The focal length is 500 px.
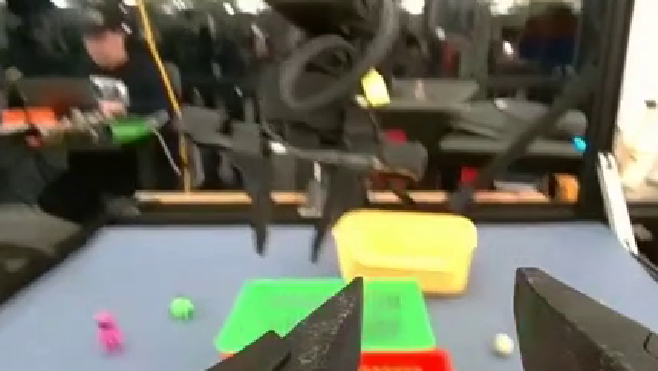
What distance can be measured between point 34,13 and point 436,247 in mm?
3661

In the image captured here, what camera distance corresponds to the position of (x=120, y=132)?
2158 millimetres

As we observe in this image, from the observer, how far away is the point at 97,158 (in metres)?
2.384

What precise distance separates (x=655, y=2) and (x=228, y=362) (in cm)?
334.2

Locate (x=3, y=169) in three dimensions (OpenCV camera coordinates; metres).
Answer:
(-2.106, -0.098, 3.479)

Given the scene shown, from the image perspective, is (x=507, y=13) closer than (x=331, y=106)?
No

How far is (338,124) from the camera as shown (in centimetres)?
36.3

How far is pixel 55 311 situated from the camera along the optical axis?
523 millimetres

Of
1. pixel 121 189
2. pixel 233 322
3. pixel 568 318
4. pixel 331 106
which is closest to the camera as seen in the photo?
pixel 568 318

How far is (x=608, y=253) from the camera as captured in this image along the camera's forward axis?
61.1 cm

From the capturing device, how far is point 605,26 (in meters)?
0.647

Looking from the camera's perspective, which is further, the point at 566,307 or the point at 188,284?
the point at 188,284

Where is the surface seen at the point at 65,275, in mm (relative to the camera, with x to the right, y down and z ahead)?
(-304, 105, 606)

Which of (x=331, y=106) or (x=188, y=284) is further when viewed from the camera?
(x=188, y=284)

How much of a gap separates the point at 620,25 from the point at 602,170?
0.202 meters

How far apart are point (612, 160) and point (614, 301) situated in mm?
276

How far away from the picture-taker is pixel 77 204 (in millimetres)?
2491

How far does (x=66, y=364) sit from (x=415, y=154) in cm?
34.3

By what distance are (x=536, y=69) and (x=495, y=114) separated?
2656mm

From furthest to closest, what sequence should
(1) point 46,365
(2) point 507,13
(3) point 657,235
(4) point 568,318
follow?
(2) point 507,13
(3) point 657,235
(1) point 46,365
(4) point 568,318

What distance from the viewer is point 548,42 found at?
11.365 ft

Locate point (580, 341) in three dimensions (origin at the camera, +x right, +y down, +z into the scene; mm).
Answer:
(38, 23, 70)

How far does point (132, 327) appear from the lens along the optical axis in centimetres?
49.2
